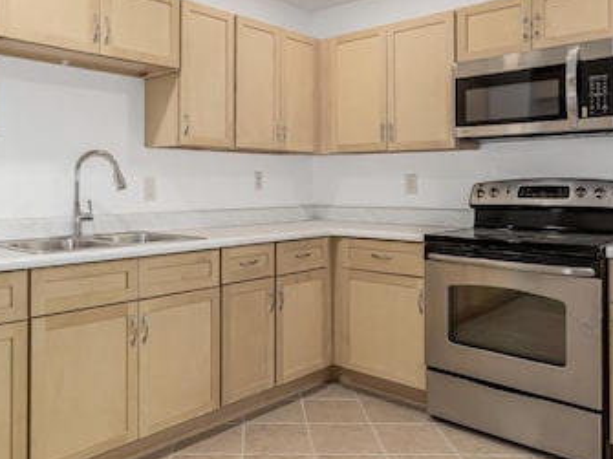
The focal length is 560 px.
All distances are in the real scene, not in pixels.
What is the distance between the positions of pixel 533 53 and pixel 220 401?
2.28 metres

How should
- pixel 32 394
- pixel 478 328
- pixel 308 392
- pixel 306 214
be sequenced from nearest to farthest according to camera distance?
pixel 32 394 < pixel 478 328 < pixel 308 392 < pixel 306 214

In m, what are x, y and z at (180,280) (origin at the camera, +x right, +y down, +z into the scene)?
(-0.58, 0.23, 2.55)

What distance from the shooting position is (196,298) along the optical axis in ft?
8.63

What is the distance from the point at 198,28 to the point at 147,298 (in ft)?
4.81

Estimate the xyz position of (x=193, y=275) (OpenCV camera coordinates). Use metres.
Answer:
(-0.54, 0.21, 2.61)

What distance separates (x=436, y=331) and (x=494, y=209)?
0.79 m

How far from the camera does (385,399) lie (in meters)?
3.32

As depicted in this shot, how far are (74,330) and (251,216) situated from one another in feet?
5.72

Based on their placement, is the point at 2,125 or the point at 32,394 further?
the point at 2,125

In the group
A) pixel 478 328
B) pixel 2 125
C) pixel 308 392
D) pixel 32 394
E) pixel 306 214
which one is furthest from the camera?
pixel 306 214

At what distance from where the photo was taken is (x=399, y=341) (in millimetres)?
3188

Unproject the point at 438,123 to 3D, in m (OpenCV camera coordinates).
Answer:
(0.73, -0.61, 3.25)

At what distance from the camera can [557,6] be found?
2799mm

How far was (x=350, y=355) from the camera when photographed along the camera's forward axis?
3.40 meters

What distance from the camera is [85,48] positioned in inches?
93.1

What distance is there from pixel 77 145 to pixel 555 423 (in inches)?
99.6

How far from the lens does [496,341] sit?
9.24ft

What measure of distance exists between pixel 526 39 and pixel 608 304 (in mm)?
1323

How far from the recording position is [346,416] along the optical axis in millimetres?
3071

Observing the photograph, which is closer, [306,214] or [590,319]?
[590,319]

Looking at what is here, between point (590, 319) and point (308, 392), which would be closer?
point (590, 319)

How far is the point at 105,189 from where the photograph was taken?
2.86m
